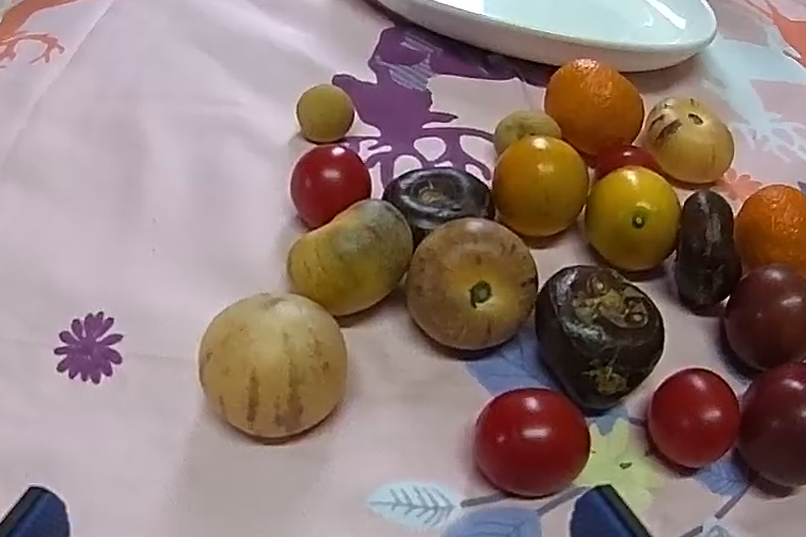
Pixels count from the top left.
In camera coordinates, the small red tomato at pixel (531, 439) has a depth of 5.9 in.
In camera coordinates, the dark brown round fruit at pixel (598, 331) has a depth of 6.6 in.
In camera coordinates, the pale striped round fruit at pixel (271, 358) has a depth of 6.3 in.
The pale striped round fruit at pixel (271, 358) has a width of 1.6 in.
